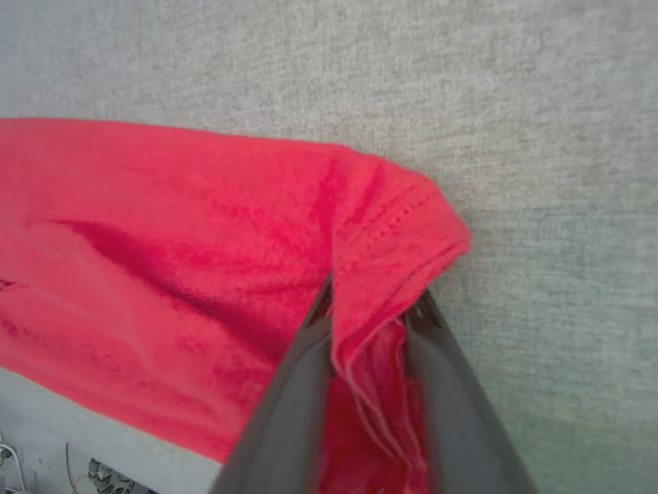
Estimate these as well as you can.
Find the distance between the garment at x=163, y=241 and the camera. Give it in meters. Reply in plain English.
Seen from the camera, the garment at x=163, y=241 lies at a depth of 0.131 meters.
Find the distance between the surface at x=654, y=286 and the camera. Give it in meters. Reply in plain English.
Seen from the camera, the surface at x=654, y=286 lies at a depth of 0.067 meters.
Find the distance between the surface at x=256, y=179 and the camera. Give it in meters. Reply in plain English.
Seen from the camera, the surface at x=256, y=179 lies at a depth of 0.107 meters.
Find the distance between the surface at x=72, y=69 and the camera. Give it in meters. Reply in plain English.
Seen from the camera, the surface at x=72, y=69 lies at a depth of 0.153 meters.
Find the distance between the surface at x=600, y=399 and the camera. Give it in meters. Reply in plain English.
Seen from the camera, the surface at x=600, y=399 lies at a depth of 0.077 meters.
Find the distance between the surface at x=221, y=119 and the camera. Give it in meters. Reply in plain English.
Seen from the camera, the surface at x=221, y=119 lies at a depth of 0.117 meters.
